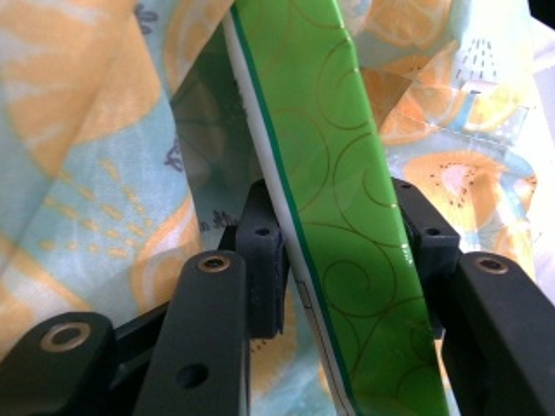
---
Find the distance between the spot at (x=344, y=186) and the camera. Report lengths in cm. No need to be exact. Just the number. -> 8
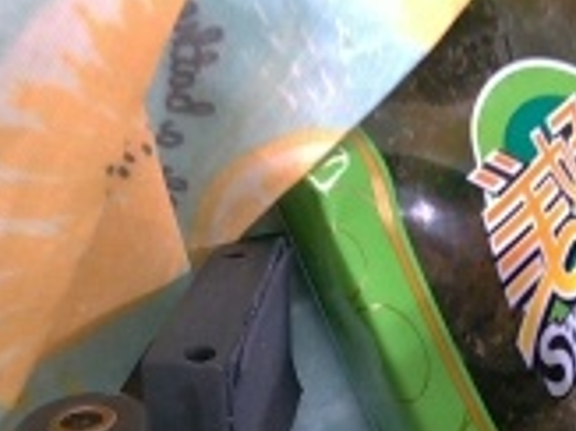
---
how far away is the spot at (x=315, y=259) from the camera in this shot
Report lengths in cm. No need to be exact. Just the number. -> 9
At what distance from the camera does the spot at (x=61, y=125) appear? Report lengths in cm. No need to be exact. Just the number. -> 7
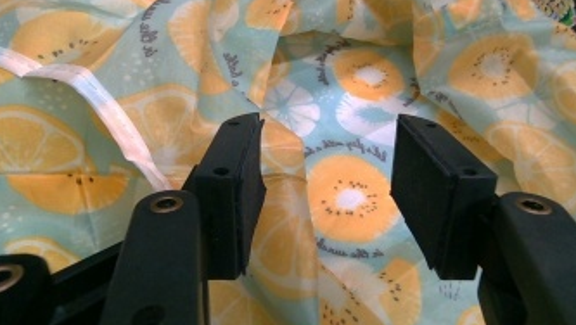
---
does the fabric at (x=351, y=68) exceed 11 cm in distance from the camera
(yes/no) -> Yes
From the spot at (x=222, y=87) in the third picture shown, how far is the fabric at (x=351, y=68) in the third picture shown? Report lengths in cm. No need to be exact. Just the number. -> 12
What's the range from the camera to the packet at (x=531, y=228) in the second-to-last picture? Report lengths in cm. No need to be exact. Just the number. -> 11
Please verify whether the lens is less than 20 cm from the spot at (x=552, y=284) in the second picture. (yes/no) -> Yes
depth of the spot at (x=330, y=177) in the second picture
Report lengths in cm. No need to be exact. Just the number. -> 9
